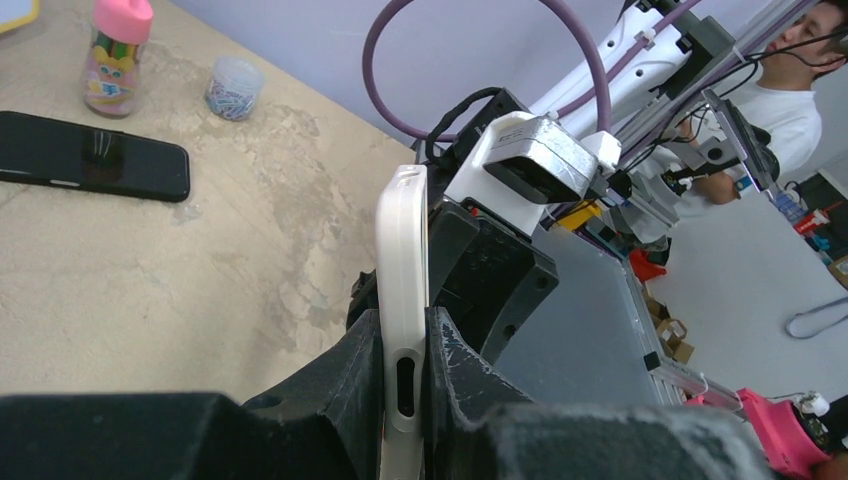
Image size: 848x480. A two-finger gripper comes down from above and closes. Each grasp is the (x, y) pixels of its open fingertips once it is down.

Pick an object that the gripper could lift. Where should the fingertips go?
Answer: [[200, 74], [264, 104]]

